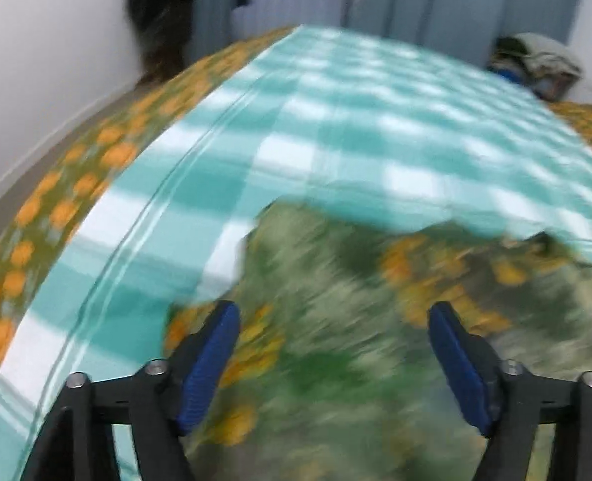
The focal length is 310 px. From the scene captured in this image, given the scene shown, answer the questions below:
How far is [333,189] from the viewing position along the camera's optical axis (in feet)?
1.171

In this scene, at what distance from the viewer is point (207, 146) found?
393 millimetres

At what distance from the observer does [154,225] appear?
296 millimetres

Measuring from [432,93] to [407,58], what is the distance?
41.8cm

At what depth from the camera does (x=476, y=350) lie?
0.253 ft

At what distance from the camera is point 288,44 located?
0.865 metres

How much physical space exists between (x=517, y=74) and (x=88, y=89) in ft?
9.506

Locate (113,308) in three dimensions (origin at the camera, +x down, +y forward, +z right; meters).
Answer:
(0.059, 0.223, -0.156)

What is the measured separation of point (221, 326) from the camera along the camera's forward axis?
0.101 meters

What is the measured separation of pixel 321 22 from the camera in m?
2.775

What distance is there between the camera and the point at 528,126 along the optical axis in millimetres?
696

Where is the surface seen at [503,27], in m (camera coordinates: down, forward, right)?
(-1.580, 1.456, 1.482)

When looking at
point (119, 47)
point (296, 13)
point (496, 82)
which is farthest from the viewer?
point (296, 13)

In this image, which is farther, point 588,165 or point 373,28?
point 373,28

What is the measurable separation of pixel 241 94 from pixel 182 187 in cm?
27.7

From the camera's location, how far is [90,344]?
194mm

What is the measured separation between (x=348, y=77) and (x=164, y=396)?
2.485 feet

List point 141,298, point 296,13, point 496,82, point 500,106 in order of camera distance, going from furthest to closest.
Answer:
point 296,13 → point 496,82 → point 500,106 → point 141,298

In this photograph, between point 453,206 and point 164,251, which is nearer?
point 164,251

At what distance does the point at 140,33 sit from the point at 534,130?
2.308 metres

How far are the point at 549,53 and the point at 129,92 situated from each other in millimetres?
3036

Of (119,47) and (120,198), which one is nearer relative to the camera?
(120,198)

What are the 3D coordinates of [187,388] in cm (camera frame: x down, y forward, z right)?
(4.0, 7.3, -3.0)
